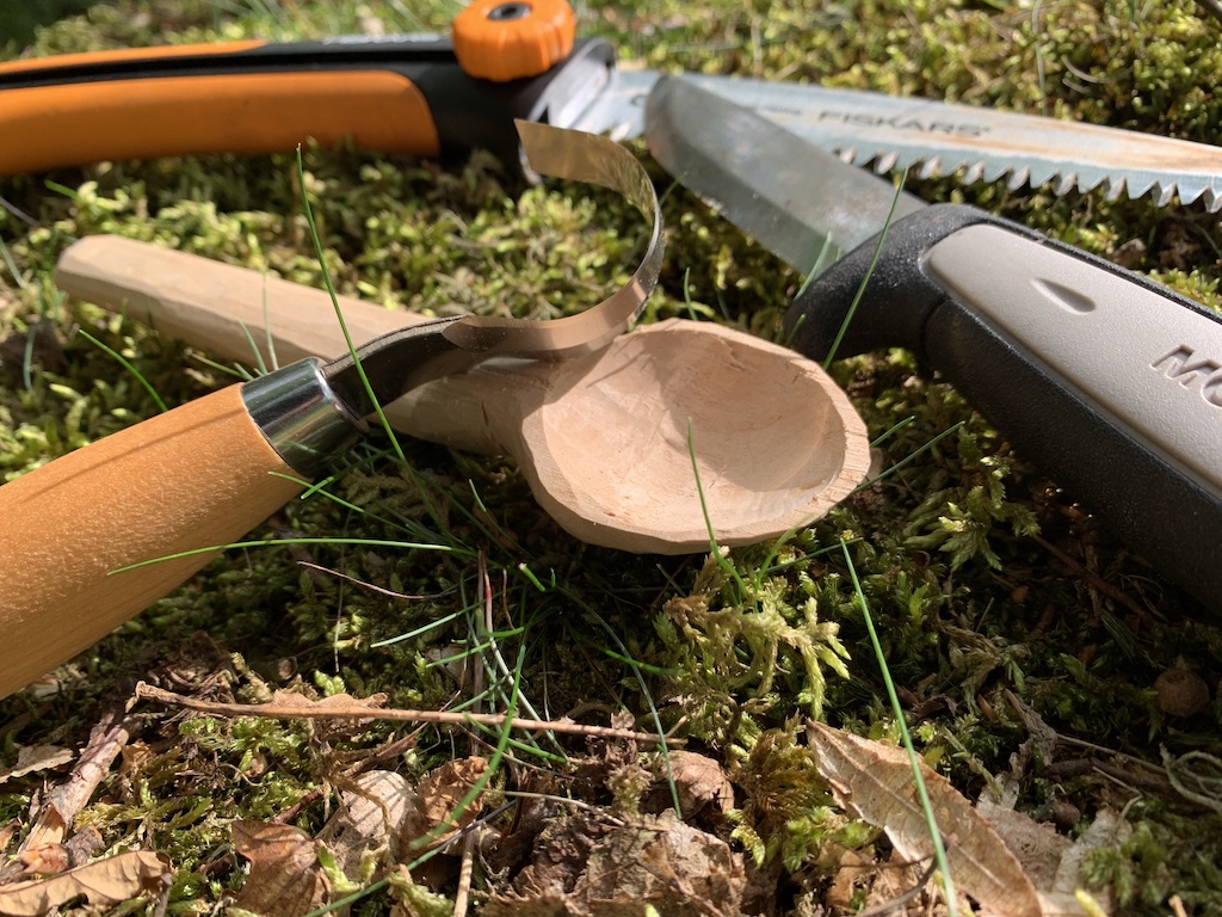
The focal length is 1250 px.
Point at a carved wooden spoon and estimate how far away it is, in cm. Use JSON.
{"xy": [550, 407], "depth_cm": 22.3}
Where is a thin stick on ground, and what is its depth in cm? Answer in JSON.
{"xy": [393, 714], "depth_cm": 20.6}
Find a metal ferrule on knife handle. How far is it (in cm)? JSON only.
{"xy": [302, 416], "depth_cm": 21.6}
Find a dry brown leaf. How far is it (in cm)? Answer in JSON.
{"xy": [368, 820], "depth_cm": 20.3}
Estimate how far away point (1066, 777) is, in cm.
19.9
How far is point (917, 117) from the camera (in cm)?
27.3
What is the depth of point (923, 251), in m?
0.225
